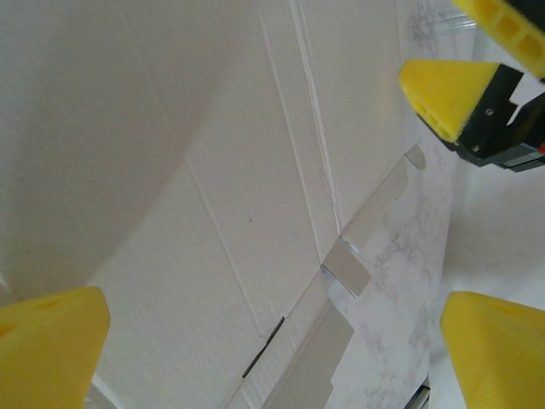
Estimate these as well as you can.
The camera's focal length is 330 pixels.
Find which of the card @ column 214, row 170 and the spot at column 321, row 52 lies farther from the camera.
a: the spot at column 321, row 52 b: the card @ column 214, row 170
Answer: a: the spot at column 321, row 52
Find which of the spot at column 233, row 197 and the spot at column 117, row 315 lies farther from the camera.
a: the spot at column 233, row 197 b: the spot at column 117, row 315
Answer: a: the spot at column 233, row 197
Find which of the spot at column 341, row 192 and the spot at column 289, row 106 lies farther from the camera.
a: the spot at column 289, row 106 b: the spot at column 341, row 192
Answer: b: the spot at column 341, row 192
